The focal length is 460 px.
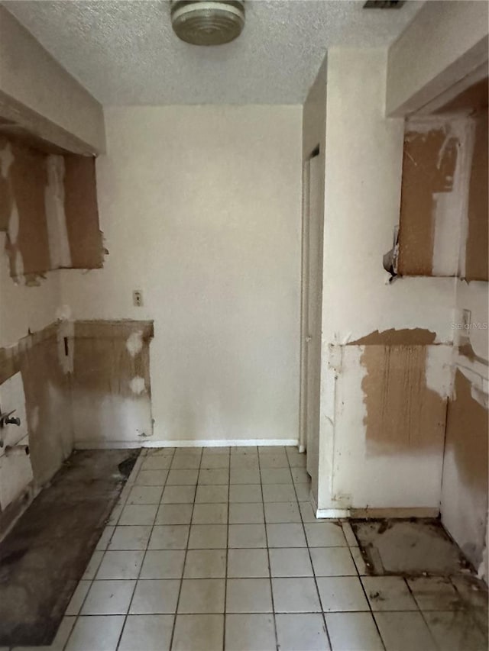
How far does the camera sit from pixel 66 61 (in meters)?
2.21

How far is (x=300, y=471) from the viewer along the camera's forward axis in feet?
9.94

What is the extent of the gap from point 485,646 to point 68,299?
296cm

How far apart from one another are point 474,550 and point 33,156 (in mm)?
3250

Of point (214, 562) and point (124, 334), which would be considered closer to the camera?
point (214, 562)

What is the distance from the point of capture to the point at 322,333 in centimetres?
240

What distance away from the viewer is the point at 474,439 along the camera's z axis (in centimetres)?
215

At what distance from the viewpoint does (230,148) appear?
302 centimetres

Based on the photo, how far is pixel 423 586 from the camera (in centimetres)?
204

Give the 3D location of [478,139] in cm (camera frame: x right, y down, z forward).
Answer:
(107, -86, 209)

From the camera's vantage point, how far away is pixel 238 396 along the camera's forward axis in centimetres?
332

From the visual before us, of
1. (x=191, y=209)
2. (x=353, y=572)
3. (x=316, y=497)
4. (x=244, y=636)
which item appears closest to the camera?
(x=244, y=636)

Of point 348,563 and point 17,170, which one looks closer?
point 348,563

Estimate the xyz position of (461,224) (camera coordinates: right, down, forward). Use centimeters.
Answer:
(107, -50, 225)

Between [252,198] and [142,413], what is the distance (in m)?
1.72

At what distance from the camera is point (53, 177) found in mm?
3029

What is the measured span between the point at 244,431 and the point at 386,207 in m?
1.90

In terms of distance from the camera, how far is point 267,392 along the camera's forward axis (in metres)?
3.32

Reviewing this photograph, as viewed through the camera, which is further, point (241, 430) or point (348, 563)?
point (241, 430)

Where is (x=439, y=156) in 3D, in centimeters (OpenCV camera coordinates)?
(95, -82, 221)

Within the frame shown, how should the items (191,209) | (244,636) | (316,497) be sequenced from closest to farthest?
(244,636)
(316,497)
(191,209)

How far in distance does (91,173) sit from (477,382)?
262 centimetres

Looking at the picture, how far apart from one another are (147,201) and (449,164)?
185 cm
